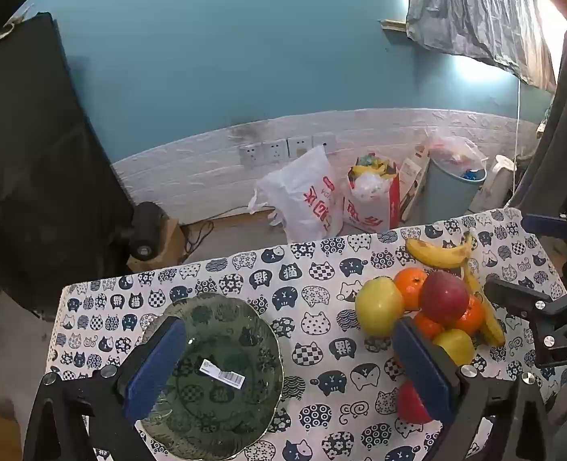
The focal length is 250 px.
Quick one: depth of the cat-print tablecloth at column 322, row 362? (in inches)
around 11.3 inches

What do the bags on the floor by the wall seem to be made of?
Thin plastic

How much deeper does the spot at column 444, row 86 sit in the image than the spot at column 233, row 388? (in inches)
around 14.2 inches

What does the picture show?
Robot grippers reach over a table with a cat-patterned cloth, a green see-through plate and a pile of fruit, with bags and a bin by the wall behind.

How far does the spot at column 402, row 308 sit from the cat-print tablecloth at column 322, row 362? (in inches)
around 5.1 inches

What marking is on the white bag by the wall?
It has red writing printed on it.

Determine whether the spot at column 402, row 308 is positioned farther from the camera than the spot at column 297, row 53.
no

